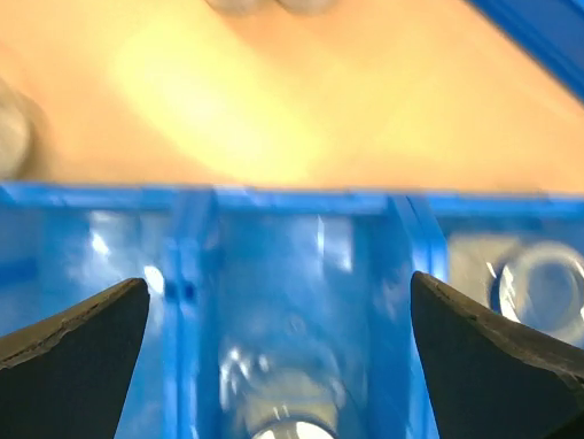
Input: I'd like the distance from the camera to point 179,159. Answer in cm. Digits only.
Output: 38
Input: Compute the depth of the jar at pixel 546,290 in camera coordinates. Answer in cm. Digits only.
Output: 29
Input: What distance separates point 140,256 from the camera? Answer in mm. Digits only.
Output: 380
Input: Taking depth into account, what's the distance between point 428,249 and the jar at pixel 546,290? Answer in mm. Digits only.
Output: 87
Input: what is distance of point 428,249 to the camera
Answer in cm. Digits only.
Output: 28
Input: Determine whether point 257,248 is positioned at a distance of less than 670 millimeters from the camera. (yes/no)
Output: yes
